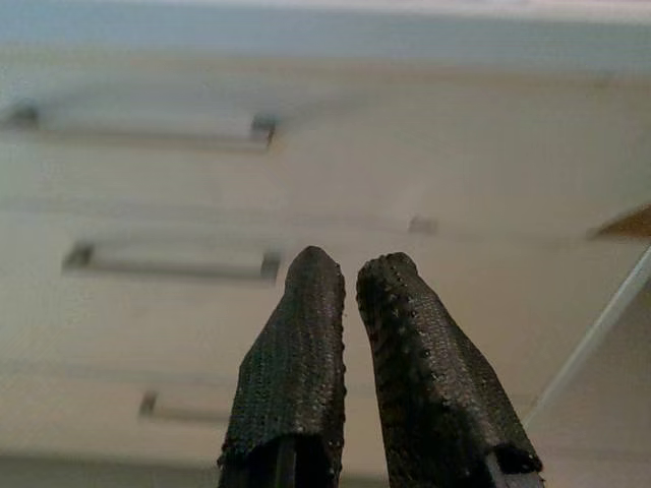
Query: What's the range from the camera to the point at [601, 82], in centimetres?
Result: about 26 cm
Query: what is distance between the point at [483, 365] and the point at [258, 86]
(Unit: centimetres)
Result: about 25 cm
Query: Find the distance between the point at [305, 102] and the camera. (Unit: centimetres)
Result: about 28 cm
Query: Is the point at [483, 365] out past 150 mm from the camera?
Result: no
